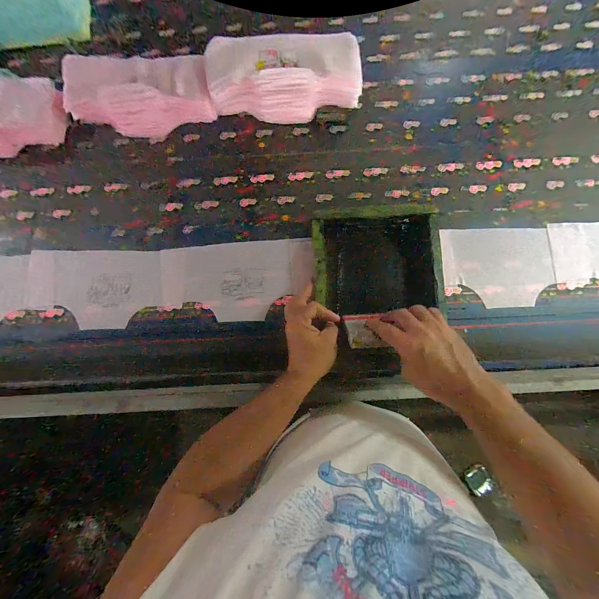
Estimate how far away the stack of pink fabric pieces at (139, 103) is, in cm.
51.5
